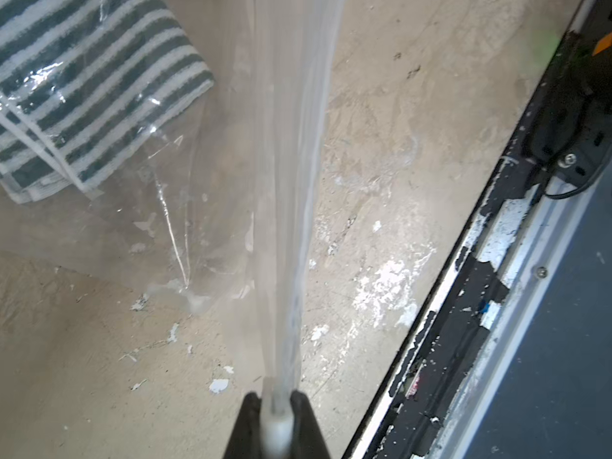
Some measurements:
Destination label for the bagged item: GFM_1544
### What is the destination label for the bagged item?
The destination label for the bagged item is GFM_1544.

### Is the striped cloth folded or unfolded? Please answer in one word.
Folded

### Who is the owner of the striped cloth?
The photo cannot tell.

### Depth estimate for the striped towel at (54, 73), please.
Roughly 23.6 cm

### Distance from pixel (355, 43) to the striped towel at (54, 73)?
Roughly 26.2 cm

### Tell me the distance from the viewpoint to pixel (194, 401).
Roughly 28.9 cm

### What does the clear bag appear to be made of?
It appears to be made of thin, transparent plastic.

